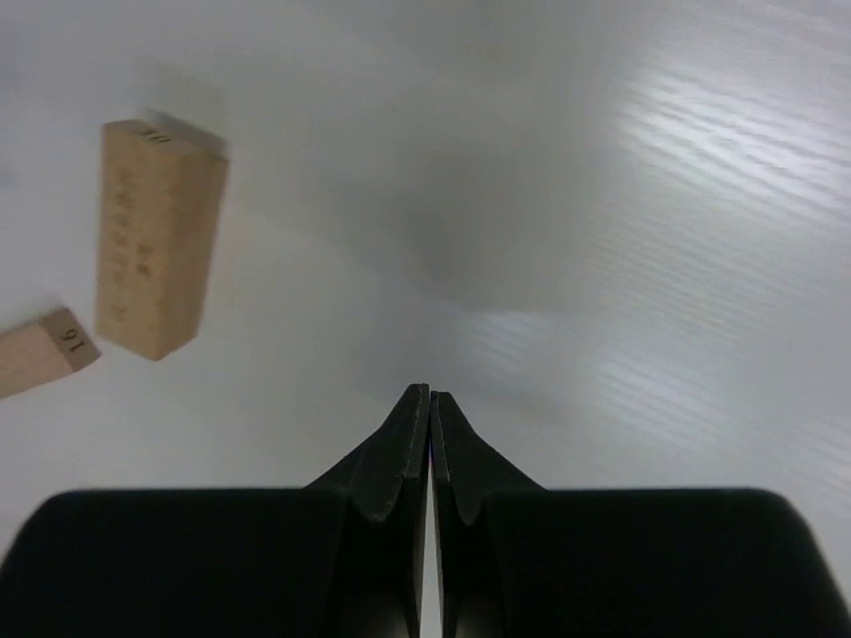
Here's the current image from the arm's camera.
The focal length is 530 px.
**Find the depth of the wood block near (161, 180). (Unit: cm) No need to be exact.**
15 centimetres

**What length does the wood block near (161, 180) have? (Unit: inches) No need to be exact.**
3 inches

